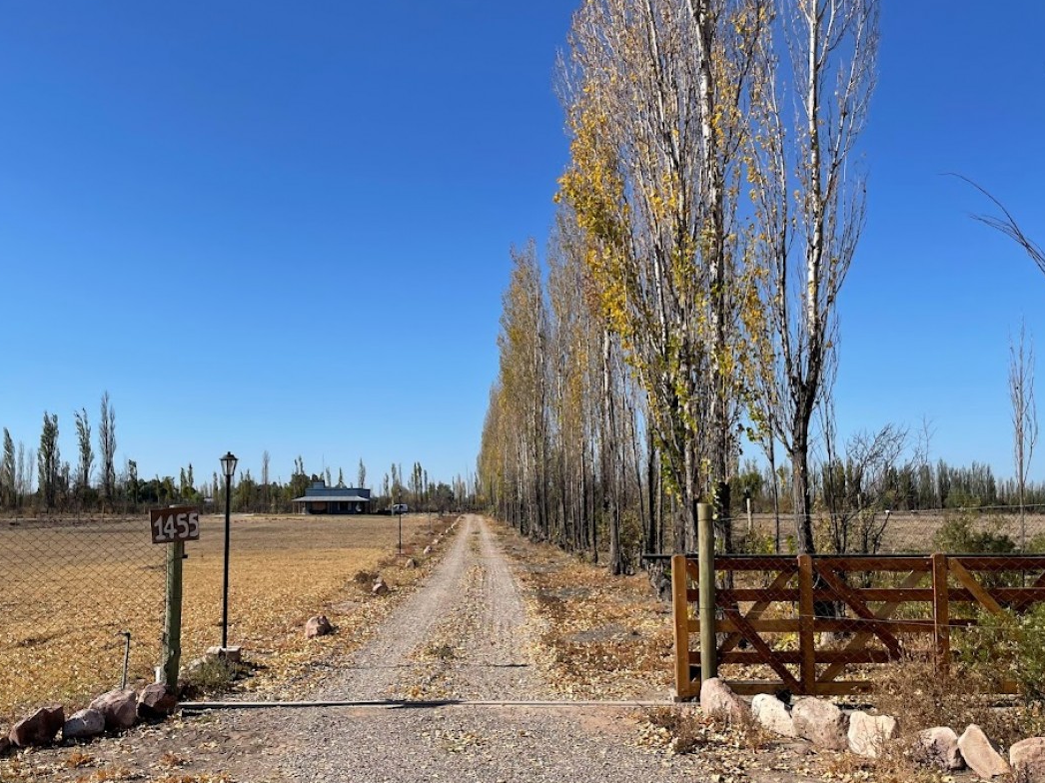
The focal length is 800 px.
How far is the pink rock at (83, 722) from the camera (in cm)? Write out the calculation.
Edge pixels: (62, 727), (105, 727)
Physical size ≈ 37.1 cm
Apparent size = 105 − 62 = 43 px
Depth = focal length × physical size / apparent size = 800 × 37.1 / 43 = 690.2 cm
